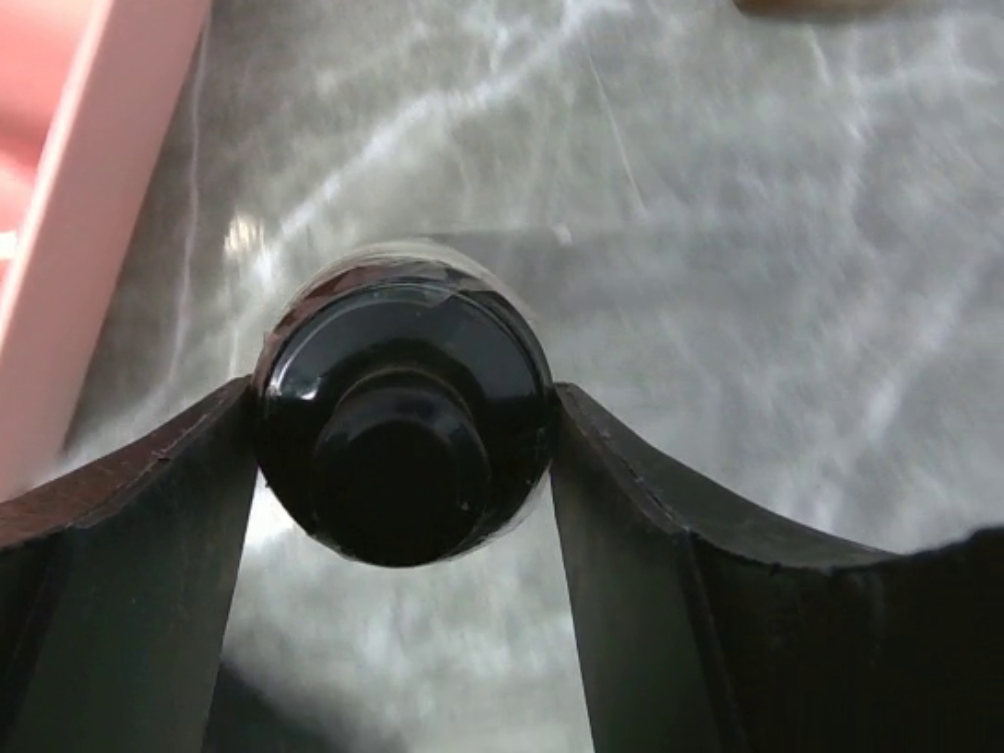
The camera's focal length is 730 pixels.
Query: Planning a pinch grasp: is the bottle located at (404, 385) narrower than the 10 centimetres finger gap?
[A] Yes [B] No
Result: A
